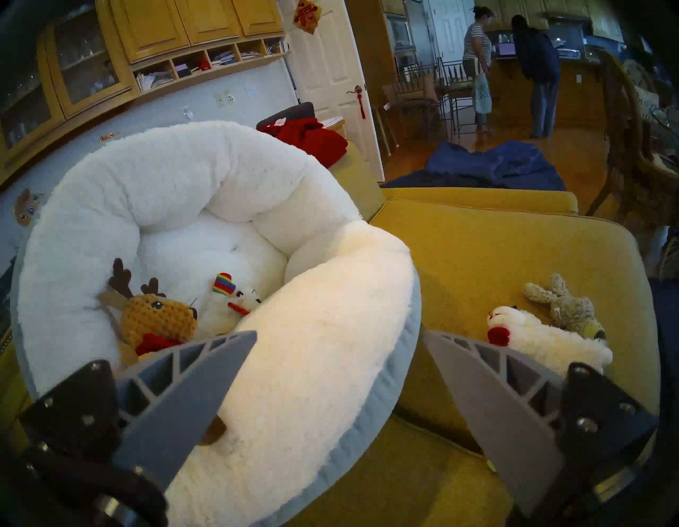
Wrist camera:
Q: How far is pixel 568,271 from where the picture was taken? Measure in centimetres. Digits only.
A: 40.9
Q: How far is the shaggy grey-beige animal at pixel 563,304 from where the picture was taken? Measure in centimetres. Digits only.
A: 32.2
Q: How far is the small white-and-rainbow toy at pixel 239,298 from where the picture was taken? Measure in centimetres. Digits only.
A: 36.2
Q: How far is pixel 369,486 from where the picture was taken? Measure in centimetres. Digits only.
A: 26.3
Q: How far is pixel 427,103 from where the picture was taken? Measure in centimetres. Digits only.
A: 274.2
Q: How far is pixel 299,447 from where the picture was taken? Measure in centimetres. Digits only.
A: 16.2
